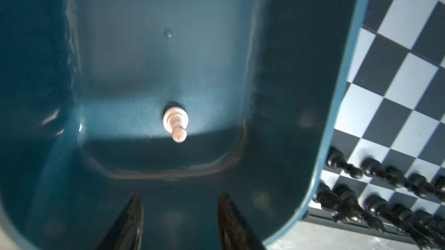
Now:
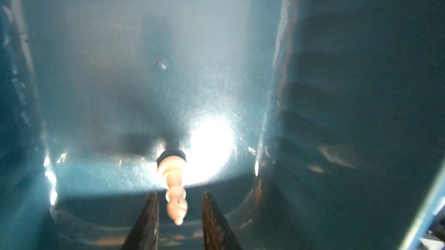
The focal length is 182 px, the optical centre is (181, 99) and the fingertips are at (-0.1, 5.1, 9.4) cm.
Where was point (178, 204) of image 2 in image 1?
[180, 129]
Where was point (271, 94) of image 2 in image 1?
[249, 60]
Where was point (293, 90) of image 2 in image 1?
[264, 55]
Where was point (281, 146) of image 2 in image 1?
[257, 99]
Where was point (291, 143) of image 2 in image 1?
[263, 95]
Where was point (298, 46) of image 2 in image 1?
[267, 21]
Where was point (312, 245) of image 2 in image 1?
[279, 163]
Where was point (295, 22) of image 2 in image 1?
[264, 7]
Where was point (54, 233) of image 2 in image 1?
[82, 162]
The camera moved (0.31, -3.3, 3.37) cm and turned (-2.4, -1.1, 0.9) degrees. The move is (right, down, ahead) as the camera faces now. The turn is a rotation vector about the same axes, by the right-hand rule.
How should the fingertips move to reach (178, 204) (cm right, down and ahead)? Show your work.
Same point in image 1: (180, 129)
Lens distortion: small
Corrected for the turn = (180, 129) rotated by (2.4, 1.1, -0.9) degrees = (184, 121)
Parallax in y = 121 − 204 = -83 px
Pixels from centre = 121 − 99 = 22 px
Depth = (focal length × move down − pixels from centre × move ahead) / parallax = (182 × (-3.3) − 22 × 3.37) / (-83) = (-600.6 − 74.14) / (-83) = -674.74 / (-83) = 8.1 cm
Right of the camera ≈ -0.1 cm
Down from the camera ≈ 4.4 cm
Offset = (right, down, depth) − fingertips = (-0.1, 4.4, 8.1) − (-0.1, 5.1, 9.4) = (0.0, -0.7, -1.3) cm
Between the fingers? maybe
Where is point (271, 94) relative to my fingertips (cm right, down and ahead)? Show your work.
Same point in image 1: (249, 60)
Lens distortion: small
Corrected for the turn = (249, 60) rotated by (2.4, 1.1, -0.9) degrees = (253, 51)
Parallax in y = 51 − 94 = -43 px
Pixels from centre = 51 − 99 = -48 px
Depth = (focal length × move down − pixels from centre × move ahead) / parallax = (182 × (-3.3) − (-48) × 3.37) / (-43) = (-600.6 − (-161.76)) / (-43) = -438.84 / (-43) = 10.2 cm
Right of the camera = (x − centre x) × depth / focal length = (271 − 181) × 10.2 / 182 = 5.0 cm
Down from the camera = (y − centre y) × depth / focal length = (94 − 99) × 10.2 / 182 = -0.3 cm
Offset = (right, down, depth) − fingertips = (5.0, -0.3, 10.2) − (-0.1, 5.1, 9.4) = (5.1, -5.4, 0.8) cm
Between the fingers? no
